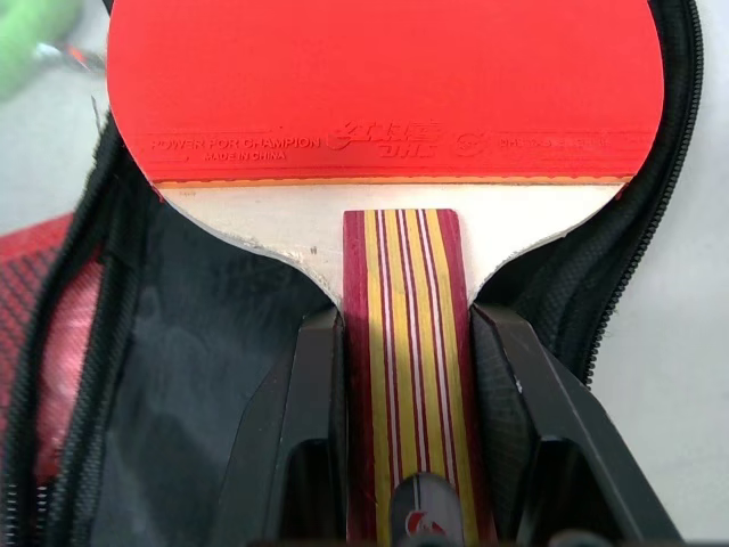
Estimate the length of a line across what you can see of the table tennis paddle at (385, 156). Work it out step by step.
Real span ~ 12.3 cm
Opposite edges: (132, 156), (646, 156)
Span in the image = 646 - 132 = 514 px
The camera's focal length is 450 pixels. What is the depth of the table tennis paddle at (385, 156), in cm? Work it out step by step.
Depth = focal length * real span / span in the image = 450 * 12.3 / 514 = 10.8 cm
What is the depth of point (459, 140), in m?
0.107
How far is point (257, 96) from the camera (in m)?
0.108
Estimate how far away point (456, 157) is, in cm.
10.6
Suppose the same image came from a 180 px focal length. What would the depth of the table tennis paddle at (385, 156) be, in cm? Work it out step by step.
Depth = focal length * real span / span in the image = 180 * 12.3 / 514 = 4.3 cm
